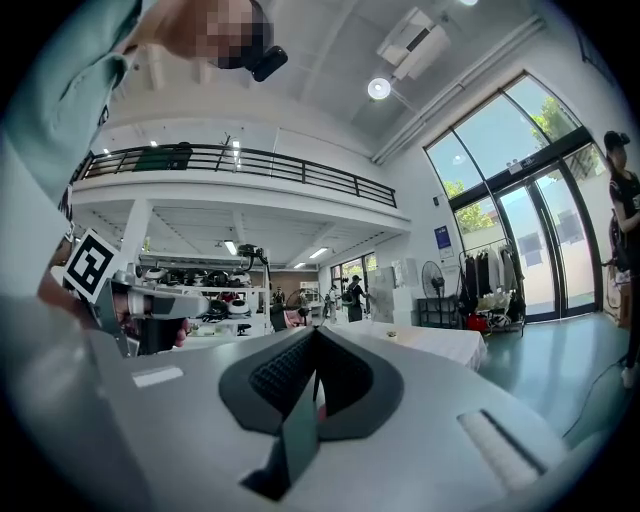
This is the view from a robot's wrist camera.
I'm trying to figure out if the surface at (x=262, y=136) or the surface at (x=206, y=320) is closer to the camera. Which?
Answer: The surface at (x=206, y=320).
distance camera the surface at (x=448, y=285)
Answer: 2.47 metres.
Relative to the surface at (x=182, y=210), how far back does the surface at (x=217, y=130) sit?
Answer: 0.48 metres.
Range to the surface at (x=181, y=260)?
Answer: 1.95 metres.
